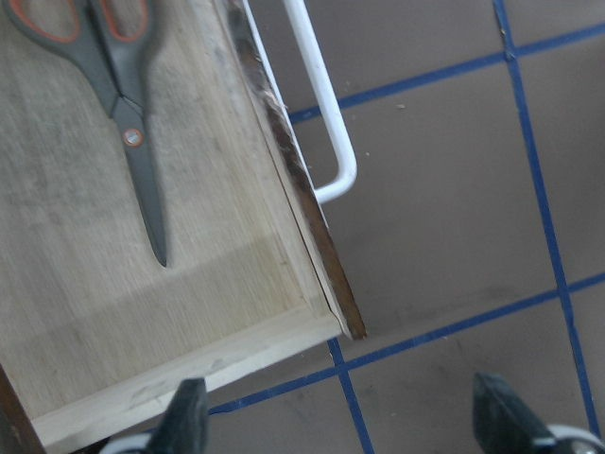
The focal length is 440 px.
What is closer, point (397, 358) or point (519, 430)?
point (519, 430)

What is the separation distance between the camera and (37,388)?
272mm

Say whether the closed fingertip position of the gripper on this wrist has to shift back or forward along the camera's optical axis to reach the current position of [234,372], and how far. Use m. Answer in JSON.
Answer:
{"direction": "forward", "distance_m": 0.080}

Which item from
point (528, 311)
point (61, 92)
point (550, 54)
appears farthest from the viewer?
point (528, 311)

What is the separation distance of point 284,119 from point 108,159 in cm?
12.0

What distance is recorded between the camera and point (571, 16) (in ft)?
1.33

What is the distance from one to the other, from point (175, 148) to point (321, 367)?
0.859ft

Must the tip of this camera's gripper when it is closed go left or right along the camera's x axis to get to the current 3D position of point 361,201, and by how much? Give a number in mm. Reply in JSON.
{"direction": "right", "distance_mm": 42}

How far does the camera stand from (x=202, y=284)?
28.1 cm

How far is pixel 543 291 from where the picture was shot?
0.44m

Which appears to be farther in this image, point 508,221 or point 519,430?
point 508,221

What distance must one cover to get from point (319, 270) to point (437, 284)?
8.83 inches

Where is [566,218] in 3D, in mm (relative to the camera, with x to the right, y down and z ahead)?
(260, -11, 434)

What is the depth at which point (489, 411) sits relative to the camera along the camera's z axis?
0.13 metres

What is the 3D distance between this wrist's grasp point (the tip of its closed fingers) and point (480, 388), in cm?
4.9

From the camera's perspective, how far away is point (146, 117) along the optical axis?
10.48 inches

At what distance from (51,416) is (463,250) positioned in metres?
0.36

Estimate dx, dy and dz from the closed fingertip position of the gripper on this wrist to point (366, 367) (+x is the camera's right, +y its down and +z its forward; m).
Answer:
(0.050, 0.079, 0.273)

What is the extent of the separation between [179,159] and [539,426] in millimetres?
231

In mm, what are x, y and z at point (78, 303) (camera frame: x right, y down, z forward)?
(-139, 46, 271)

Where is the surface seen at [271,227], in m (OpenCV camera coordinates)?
(-0.021, -0.001, 0.285)

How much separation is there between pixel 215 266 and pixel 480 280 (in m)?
0.28

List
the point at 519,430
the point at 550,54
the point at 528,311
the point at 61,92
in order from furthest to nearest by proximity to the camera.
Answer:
the point at 528,311, the point at 550,54, the point at 61,92, the point at 519,430

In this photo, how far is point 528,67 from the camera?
40.9cm

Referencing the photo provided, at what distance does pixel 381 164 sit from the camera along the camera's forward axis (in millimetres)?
408

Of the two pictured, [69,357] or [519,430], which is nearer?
[519,430]

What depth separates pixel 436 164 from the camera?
41.3cm
